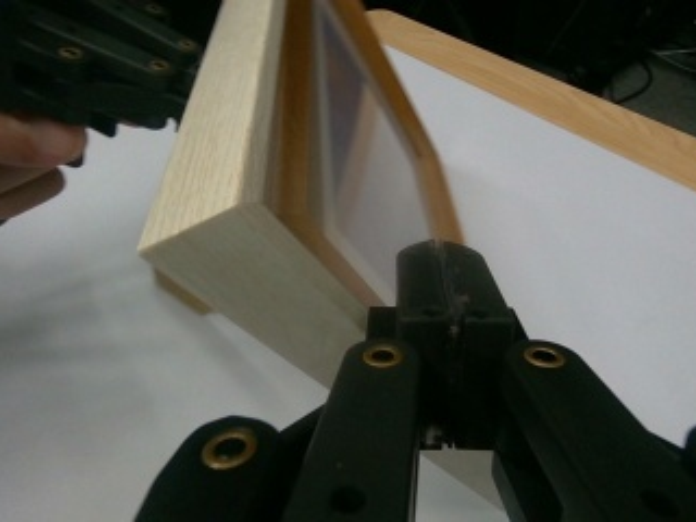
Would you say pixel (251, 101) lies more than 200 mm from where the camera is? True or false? false
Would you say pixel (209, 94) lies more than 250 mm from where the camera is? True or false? false
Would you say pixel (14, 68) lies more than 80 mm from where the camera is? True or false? true
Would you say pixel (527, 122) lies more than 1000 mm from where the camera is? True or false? false
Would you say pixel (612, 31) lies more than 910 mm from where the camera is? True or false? true
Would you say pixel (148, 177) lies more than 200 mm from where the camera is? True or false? true
